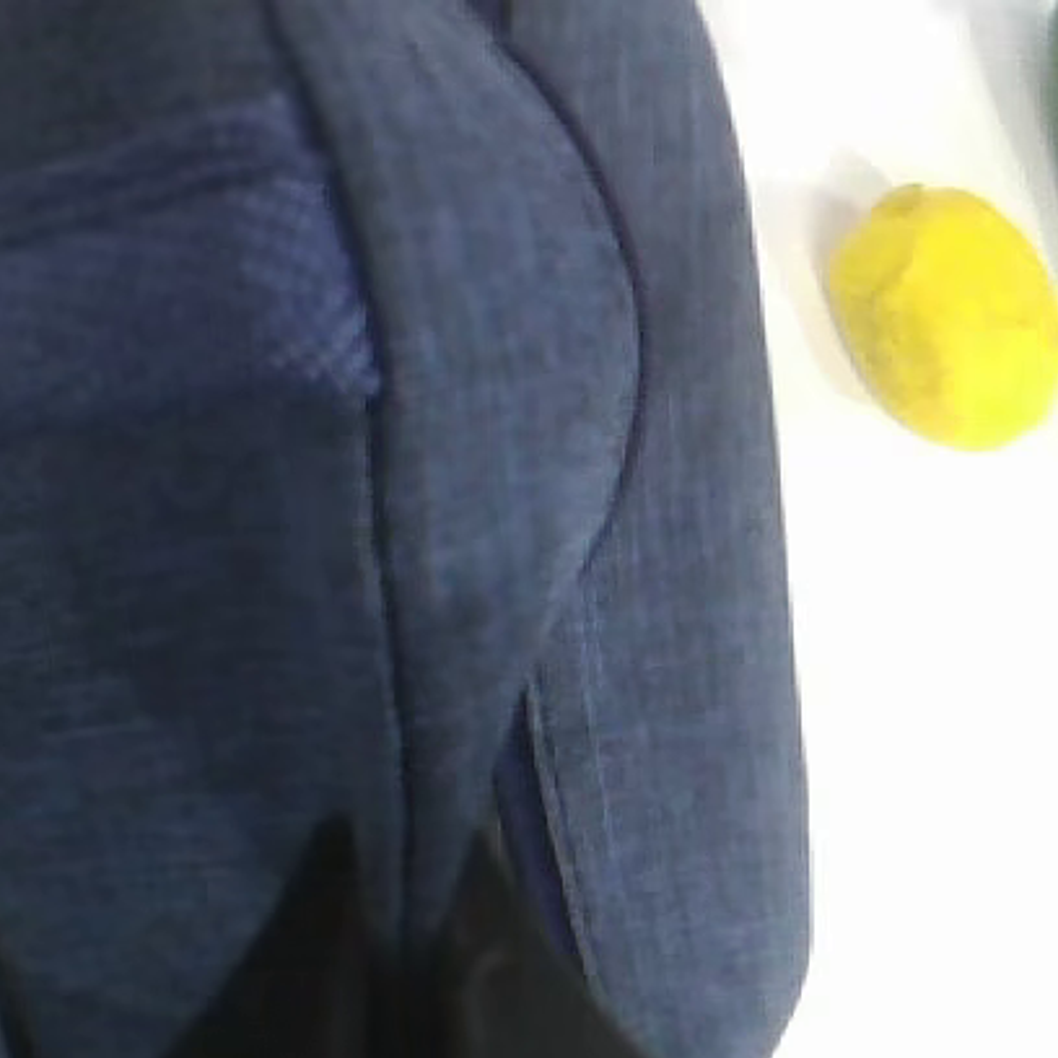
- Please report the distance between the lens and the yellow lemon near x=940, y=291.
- Seen from the camera, the yellow lemon near x=940, y=291 lies at a depth of 29.5 centimetres.
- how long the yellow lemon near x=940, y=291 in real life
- In the real world, the longest dimension of the yellow lemon near x=940, y=291 is about 6.5 centimetres.
